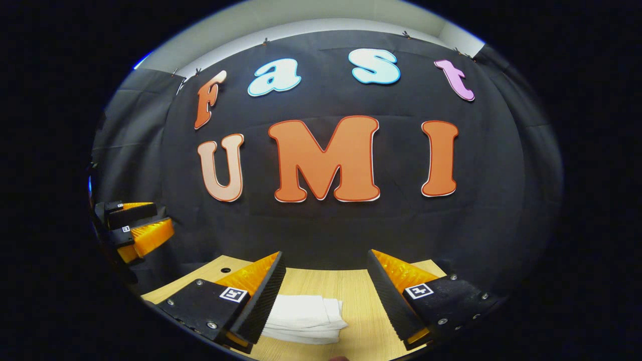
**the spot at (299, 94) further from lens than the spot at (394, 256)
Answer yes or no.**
no

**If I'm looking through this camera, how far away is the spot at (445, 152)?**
17.1in

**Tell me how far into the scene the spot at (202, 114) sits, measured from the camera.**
21.7in

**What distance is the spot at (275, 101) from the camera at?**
19.5in

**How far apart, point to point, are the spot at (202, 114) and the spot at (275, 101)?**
16.7in

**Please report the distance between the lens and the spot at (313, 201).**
21.5in

